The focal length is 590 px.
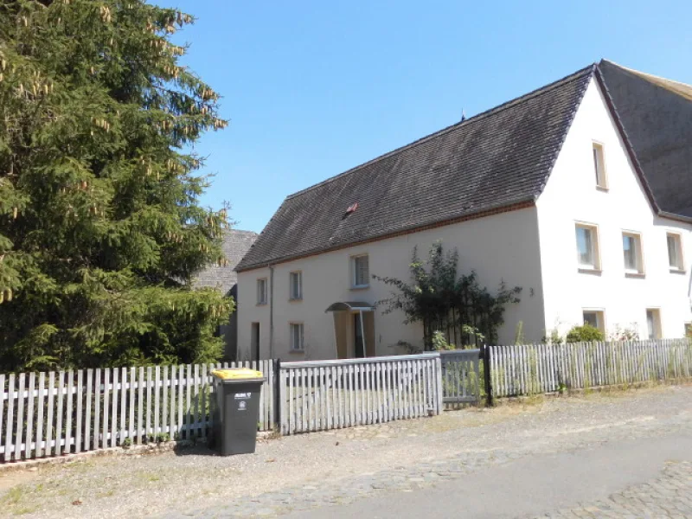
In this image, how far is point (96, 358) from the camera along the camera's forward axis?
31.1 feet

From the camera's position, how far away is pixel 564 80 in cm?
1977

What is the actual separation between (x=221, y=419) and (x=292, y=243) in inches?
702

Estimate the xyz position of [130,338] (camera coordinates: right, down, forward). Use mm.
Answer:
(-3491, 1280, 9594)

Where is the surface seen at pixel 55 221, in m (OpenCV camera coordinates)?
(-4.09, -0.54, 8.37)

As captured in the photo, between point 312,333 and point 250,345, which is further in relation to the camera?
point 250,345

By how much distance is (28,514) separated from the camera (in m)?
6.05

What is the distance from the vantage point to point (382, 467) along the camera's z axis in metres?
7.66

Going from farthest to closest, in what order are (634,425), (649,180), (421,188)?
(649,180), (421,188), (634,425)

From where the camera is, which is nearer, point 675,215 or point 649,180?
point 675,215

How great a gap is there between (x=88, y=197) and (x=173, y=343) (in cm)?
326

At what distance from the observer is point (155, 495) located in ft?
21.7

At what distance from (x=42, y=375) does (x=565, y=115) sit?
15.9 meters

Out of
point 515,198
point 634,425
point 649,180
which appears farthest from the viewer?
point 649,180

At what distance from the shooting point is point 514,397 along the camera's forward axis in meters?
12.9

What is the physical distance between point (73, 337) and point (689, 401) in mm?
12337

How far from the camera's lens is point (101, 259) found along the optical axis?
9633 mm

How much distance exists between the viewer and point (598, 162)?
19453mm

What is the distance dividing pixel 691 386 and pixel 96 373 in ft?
48.5

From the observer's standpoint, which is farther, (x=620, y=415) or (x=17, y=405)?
(x=620, y=415)

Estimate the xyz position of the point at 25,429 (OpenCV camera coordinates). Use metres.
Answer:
(-4.49, 2.38, 8.31)

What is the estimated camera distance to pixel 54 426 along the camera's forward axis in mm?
8492

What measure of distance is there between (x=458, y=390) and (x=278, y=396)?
167 inches
